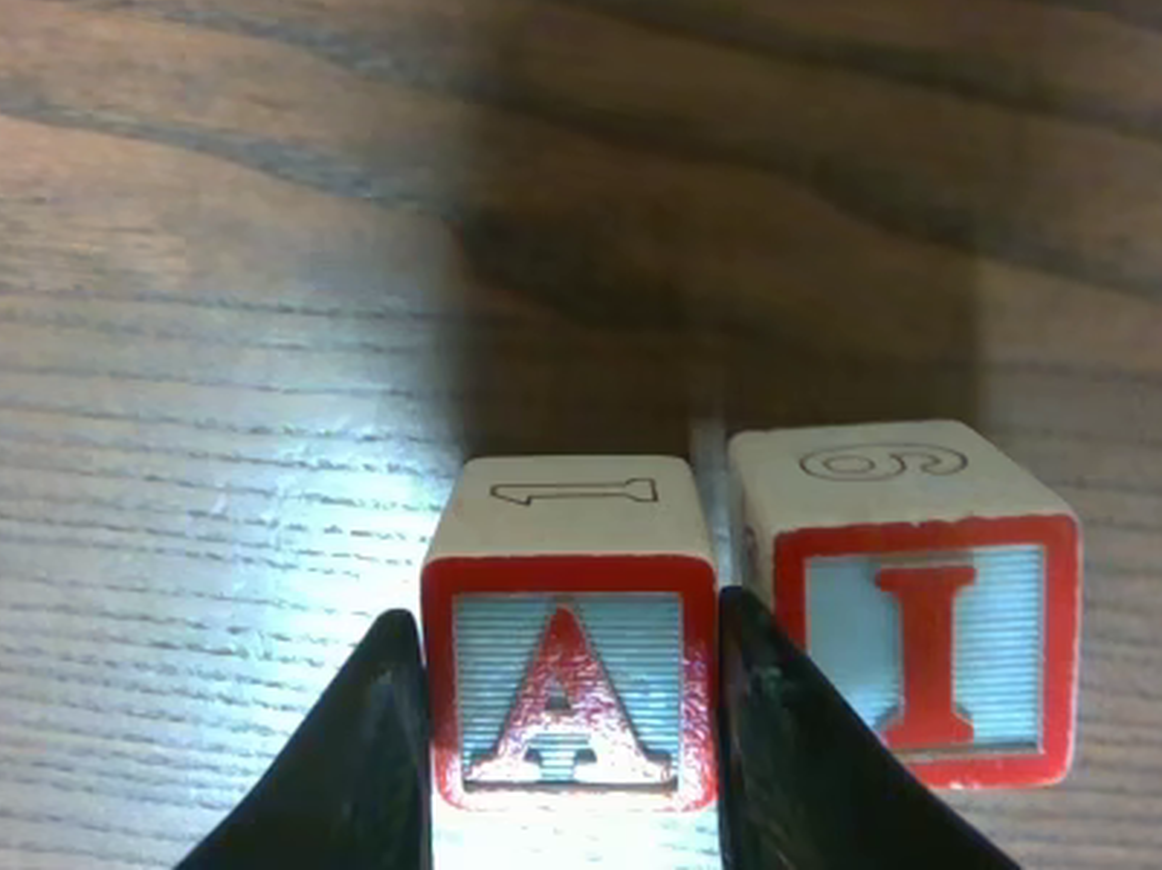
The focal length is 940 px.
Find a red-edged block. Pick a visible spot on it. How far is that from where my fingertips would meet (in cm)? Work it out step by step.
Where the fingertips would meet: pixel (545, 689), depth ≈ 9.5 cm
Red-edged block: pixel (566, 575), depth ≈ 8.6 cm
Forward = object depth - fingertip depth = 8.6 - 9.5 = -0.9 cm
Right of the fingertips ≈ 0.2 cm
Down from the fingertips ≈ -1.4 cm
Distance = √(forward² + right² + down²) = √((-0.9)² + 0.2² + (-1.4)²) = 1.7 cm
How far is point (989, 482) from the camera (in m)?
0.097
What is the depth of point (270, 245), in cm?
11.8
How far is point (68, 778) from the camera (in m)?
0.135
